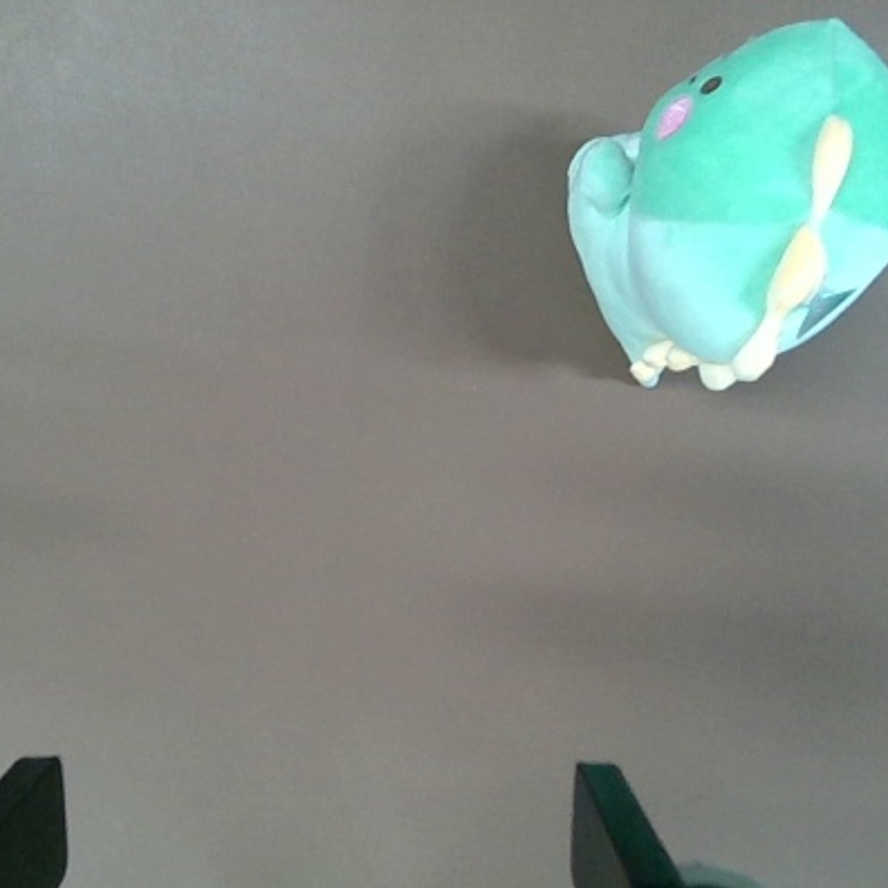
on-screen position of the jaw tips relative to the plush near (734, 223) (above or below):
below
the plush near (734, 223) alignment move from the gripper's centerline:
right by 14.2 centimetres, up by 13.1 centimetres
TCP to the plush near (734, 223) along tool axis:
17.0 centimetres
